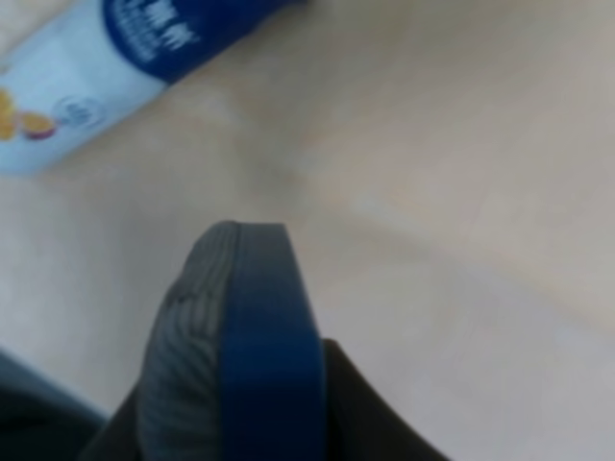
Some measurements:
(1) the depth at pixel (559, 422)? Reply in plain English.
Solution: The camera is separated from pixel (559, 422) by 25.0 centimetres.
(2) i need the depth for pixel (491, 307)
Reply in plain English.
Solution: The depth at pixel (491, 307) is 24.8 centimetres.
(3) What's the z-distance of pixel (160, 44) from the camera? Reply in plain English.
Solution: The depth at pixel (160, 44) is 23.0 centimetres.
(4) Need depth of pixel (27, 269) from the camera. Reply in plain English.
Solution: From the viewpoint of this photo, pixel (27, 269) is 35.2 centimetres away.
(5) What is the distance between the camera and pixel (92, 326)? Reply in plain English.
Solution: By my estimate, pixel (92, 326) is 34.4 centimetres from the camera.
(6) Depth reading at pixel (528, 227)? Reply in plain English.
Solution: Looking through the camera, pixel (528, 227) is about 23.4 centimetres away.
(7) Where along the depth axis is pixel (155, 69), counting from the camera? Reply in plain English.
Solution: The depth of pixel (155, 69) is 23.9 centimetres.
